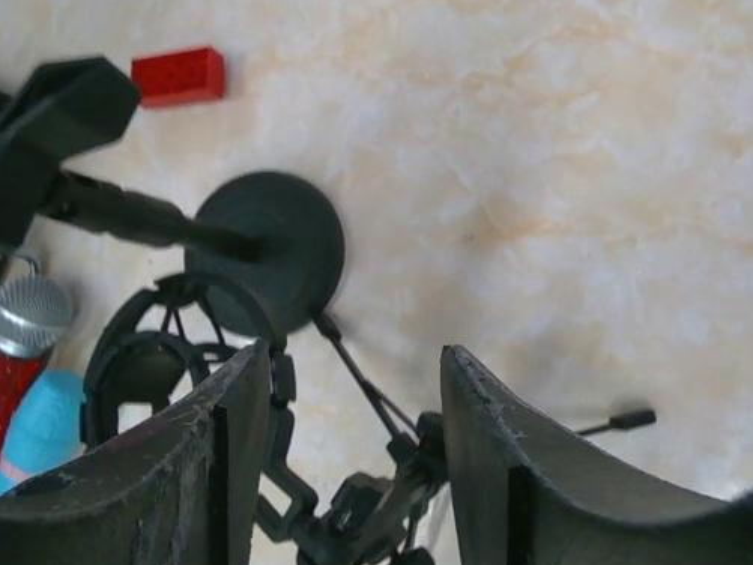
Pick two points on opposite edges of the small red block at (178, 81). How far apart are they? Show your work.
True size ≈ 3.6 cm
Endpoints: (175, 53), (182, 105)
Size in pixels = √((182 − 175)² + (105 − 53)²) = 52 px
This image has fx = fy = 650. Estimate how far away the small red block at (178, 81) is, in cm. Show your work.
Distance = focal length × true size / size in pixels = 650 × 3.6 / 52 = 45.0 cm
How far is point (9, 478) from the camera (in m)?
0.427
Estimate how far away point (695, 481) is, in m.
0.337
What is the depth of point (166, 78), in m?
0.445
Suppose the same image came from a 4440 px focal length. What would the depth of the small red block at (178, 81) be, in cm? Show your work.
Distance = focal length × true size / size in pixels = 4440 × 3.6 / 52 = 307.4 cm
